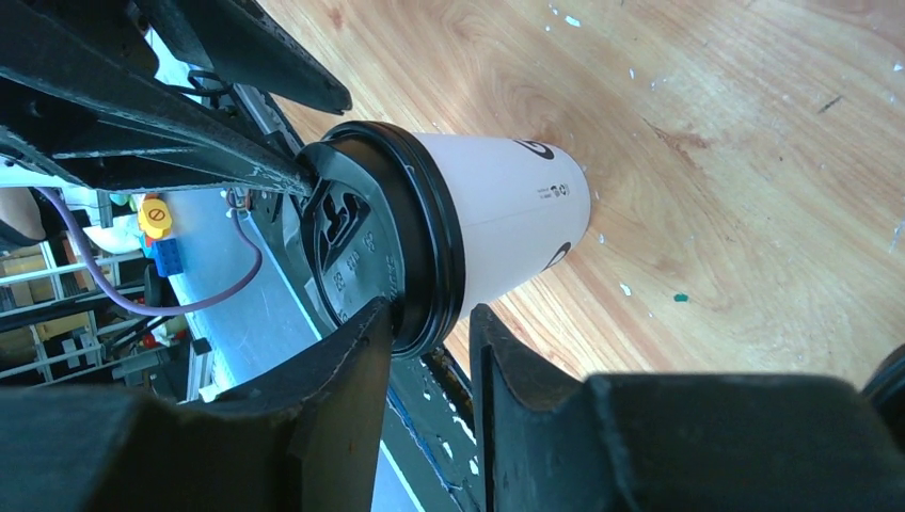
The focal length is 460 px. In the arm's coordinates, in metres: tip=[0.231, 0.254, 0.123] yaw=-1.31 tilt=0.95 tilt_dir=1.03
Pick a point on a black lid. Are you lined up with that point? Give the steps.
Black lid: at (381, 234)
Spot straight below the gripper: (429, 308)
Error right in the picture: about -0.009 m
Error up in the picture: about 0.025 m
Picture right, in the arm's axes = (cos(yaw), sin(yaw)) = (cos(-1.31), sin(-1.31)) = (0.258, -0.966)
Picture up, in the arm's axes = (-sin(yaw), cos(yaw)) = (0.966, 0.258)
Move = error right * picture right + error up * picture up = -0.009 * (0.258, -0.966) + 0.025 * (0.966, 0.258) = (0.022, 0.015) m
Goal = tip + move = (0.231, 0.254) + (0.022, 0.015) = (0.253, 0.269) m
Distance to move = sqrt(0.022^2 + 0.015^2) = 0.027 m
Lined up (within 0.02 m)? 0.027 >= 0.02, so no
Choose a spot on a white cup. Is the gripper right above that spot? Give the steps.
White cup: at (517, 184)
Spot straight below the gripper: (429, 308)
Error right in the picture: about -0.001 m
Error up in the picture: about 0.036 m
Picture right, in the arm's axes = (cos(yaw), sin(yaw)) = (cos(-1.31), sin(-1.31)) = (0.258, -0.966)
Picture up, in the arm's axes = (-sin(yaw), cos(yaw)) = (0.966, 0.258)
Move = error right * picture right + error up * picture up = -0.001 * (0.258, -0.966) + 0.036 * (0.966, 0.258) = (0.035, 0.010) m
Goal = tip + move = (0.231, 0.254) + (0.035, 0.010) = (0.266, 0.264) m
Distance to move = sqrt(0.035^2 + 0.010^2) = 0.036 m
Lined up (within 0.02 m)? 0.036 >= 0.02, so no
